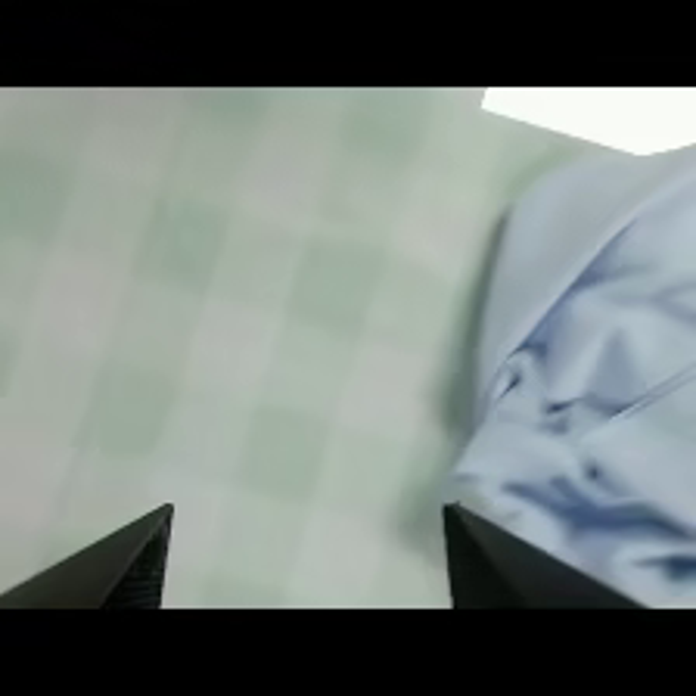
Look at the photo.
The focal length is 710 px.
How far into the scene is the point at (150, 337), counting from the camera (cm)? About 33.0 cm.
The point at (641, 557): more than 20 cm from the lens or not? yes
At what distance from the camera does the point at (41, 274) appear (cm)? I'd estimate 32.7 cm.
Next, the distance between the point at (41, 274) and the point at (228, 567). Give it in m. Looks like 0.160 m.
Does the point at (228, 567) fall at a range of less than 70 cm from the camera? yes
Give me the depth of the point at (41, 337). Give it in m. Maybe 0.328 m.
